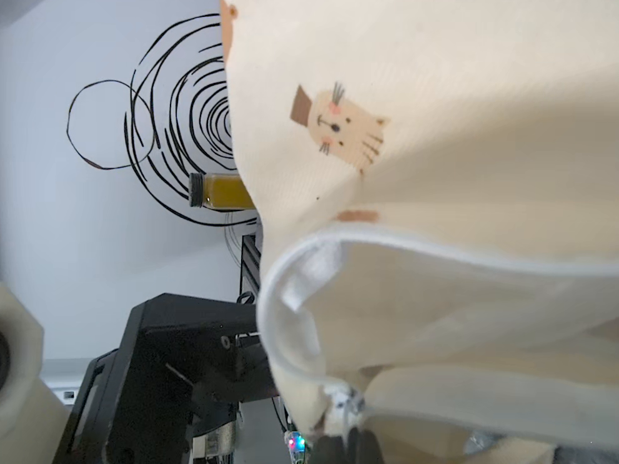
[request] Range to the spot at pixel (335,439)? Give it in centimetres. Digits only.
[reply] 9.1
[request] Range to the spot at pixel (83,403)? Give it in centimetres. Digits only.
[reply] 16.2
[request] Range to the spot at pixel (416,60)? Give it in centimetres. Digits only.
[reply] 10.1
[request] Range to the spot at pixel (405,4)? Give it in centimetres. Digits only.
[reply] 9.9
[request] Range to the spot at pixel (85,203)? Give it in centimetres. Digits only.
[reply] 65.1
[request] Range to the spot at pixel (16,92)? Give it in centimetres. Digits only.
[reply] 59.5
